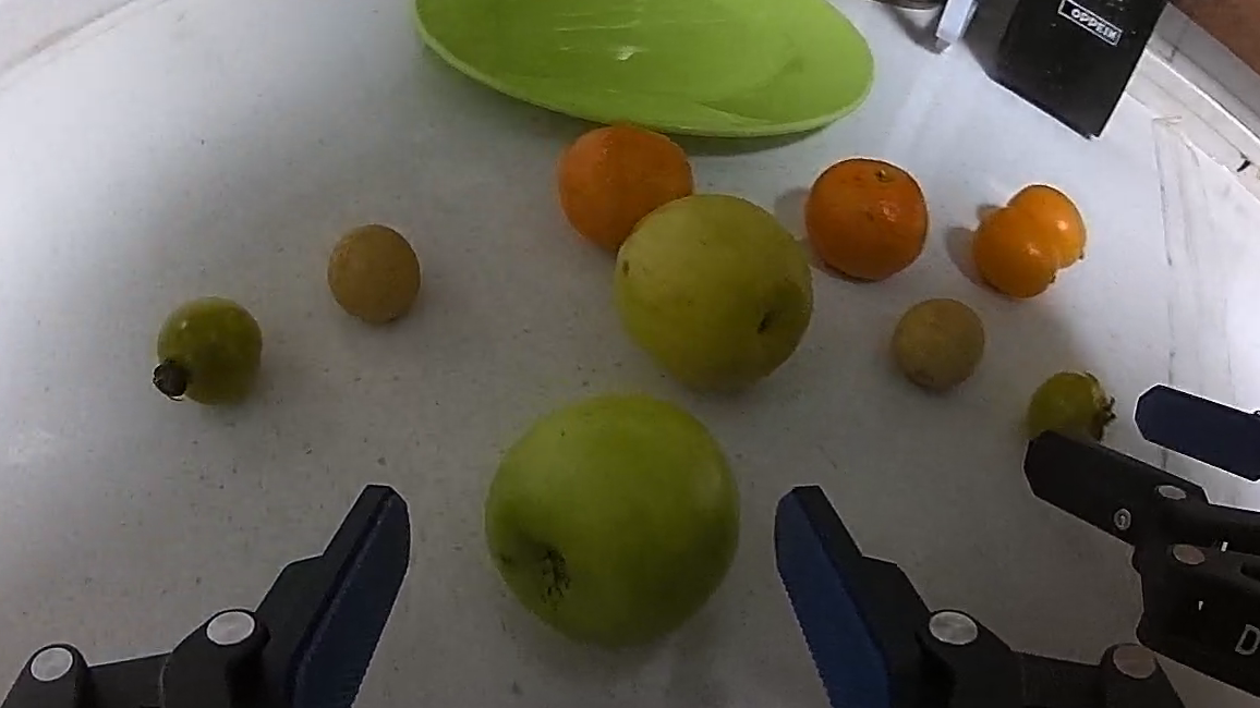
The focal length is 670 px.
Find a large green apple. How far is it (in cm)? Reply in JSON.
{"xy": [615, 500], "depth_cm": 11.0}
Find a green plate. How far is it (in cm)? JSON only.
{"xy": [597, 23], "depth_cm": 30.4}
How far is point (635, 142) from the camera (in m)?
0.190
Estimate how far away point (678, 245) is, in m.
0.156
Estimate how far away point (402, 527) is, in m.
0.106
